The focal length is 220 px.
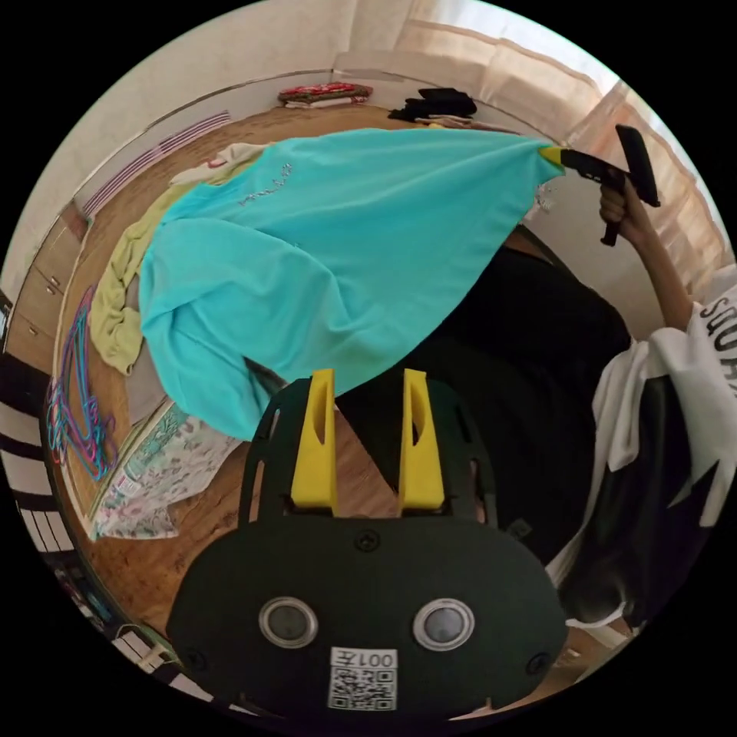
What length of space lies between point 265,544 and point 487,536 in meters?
0.061

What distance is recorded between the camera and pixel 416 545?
0.044 metres

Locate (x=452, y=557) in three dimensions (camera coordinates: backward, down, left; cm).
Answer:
(-4.1, 4.7, -2.1)

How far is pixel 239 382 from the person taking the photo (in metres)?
0.249

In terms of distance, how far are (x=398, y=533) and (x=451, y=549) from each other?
0.050ft

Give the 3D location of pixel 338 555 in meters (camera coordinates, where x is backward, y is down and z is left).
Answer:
(-0.042, 0.046, 0.008)

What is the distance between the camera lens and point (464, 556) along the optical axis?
0.041 m

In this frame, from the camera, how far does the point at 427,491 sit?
0.212ft

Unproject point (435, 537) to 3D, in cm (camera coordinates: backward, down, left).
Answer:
(-4.6, 4.3, -1.7)

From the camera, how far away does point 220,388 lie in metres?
0.236

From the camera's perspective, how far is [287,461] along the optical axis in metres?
0.072

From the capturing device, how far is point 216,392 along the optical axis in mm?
235

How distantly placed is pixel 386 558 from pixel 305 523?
0.92 inches

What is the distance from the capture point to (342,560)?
0.042 meters

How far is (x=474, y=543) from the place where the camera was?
43mm
